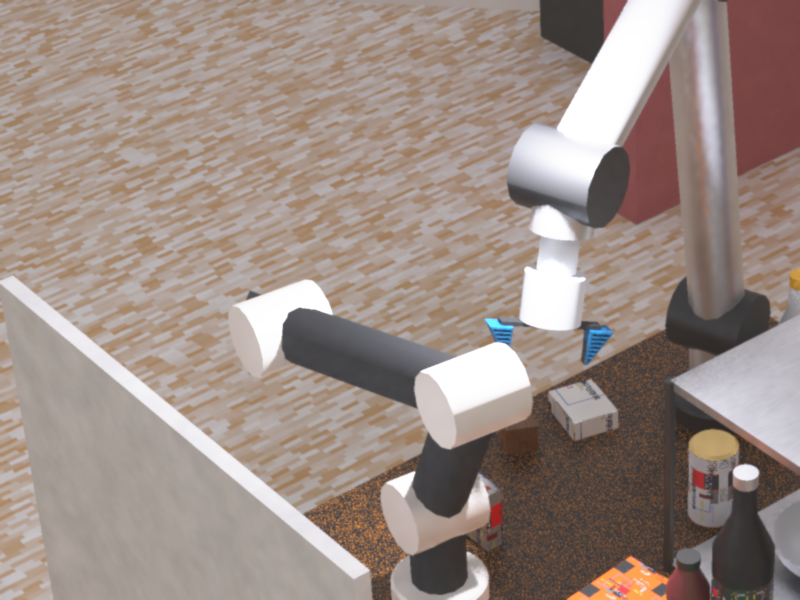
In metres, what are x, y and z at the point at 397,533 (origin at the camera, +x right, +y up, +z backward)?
(-0.003, -0.298, -3.134)

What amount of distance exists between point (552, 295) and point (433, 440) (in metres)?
0.227

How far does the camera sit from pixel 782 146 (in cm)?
548.6

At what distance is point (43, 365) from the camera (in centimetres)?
288.2

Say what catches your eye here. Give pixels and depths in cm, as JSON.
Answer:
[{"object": "bottle", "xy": [743, 546], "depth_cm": 294.5}, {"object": "box", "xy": [583, 409], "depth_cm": 348.8}]

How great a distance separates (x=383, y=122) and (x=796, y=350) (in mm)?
2715

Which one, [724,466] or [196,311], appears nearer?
[724,466]

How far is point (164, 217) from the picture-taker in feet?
17.803

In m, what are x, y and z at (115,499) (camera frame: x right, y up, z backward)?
(-0.331, -0.232, -2.858)

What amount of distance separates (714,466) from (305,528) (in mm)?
911

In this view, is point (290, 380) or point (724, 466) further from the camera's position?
point (290, 380)

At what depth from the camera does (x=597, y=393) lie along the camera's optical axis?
11.542ft

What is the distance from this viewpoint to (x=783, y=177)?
17.801 feet

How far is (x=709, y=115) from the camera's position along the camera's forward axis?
10.359 ft

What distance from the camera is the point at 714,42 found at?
308.7cm

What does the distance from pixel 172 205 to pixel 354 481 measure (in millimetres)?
1103

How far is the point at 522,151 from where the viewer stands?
9.639ft

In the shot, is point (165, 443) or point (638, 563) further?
point (638, 563)
